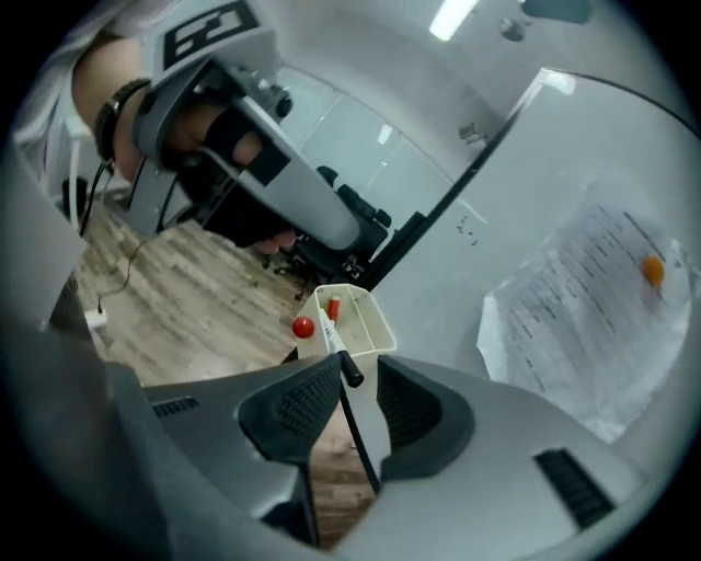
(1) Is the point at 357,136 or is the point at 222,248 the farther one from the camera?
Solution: The point at 357,136
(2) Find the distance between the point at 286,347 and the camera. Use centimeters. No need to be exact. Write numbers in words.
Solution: One hundred twelve centimetres
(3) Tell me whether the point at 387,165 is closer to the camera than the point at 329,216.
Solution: No
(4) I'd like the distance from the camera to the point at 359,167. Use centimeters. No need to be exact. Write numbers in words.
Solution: Two hundred twenty-three centimetres
